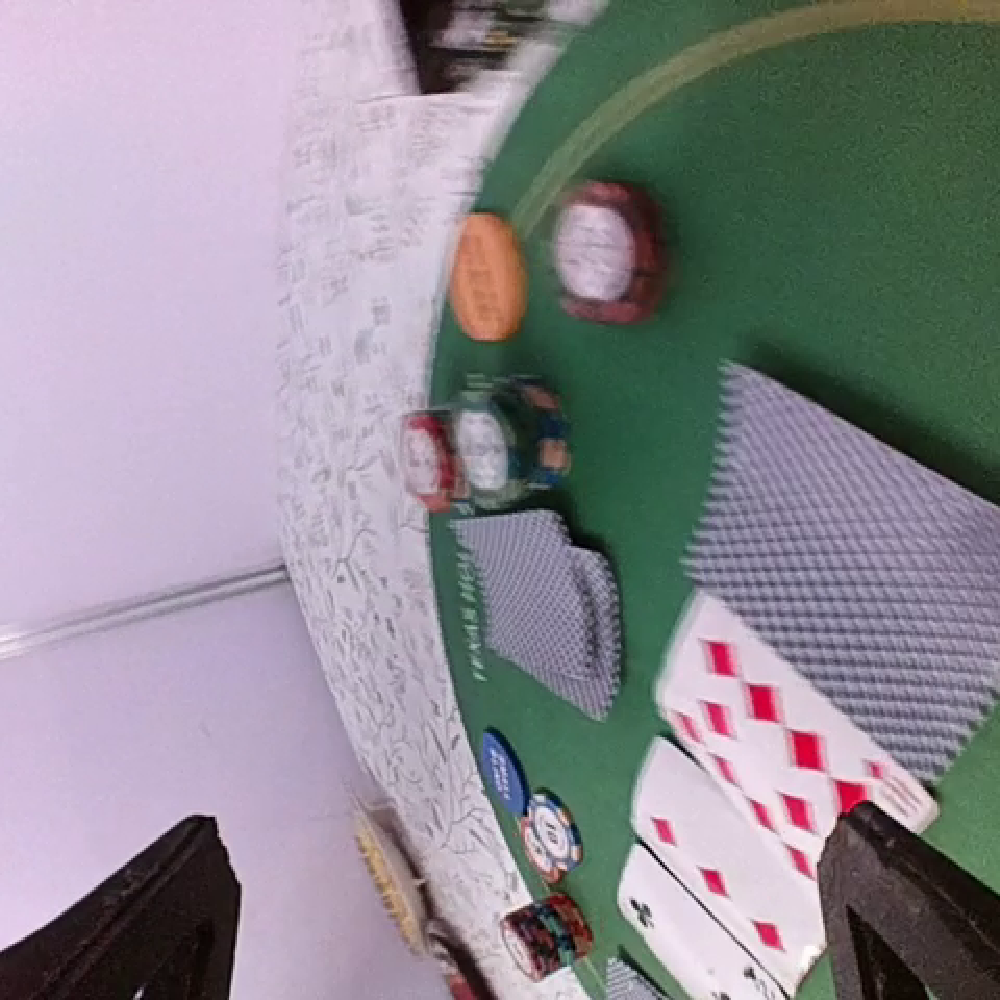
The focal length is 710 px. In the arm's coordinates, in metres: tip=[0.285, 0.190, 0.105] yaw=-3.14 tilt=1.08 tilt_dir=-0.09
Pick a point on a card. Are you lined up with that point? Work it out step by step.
Card: pixel (713, 848)
Where the gripper would land, going straight down: (901, 663)
Gap right in the image ≈ -0.038 m
Gap up in the image ≈ -0.086 m
Image right, in the arm's axes = (cos(yaw), sin(yaw)) = (cos(-3.14), sin(-3.14)) = (-1.000, -0.002)
Image up, in the arm's axes = (-sin(yaw), cos(yaw)) = (0.002, -1.000)
Move = gap right × image right + gap up × image up = -0.038 × (-1.000, -0.002) + (-0.086) × (0.002, -1.000) = (0.038, 0.086) m
New position = tip + move = (0.285, 0.190) + (0.038, 0.086) = (0.323, 0.276) m
Distance to move = √(0.038² + 0.086²) = 0.094 m
Lined up (within 0.02 m)? 0.094 ≥ 0.02, so no
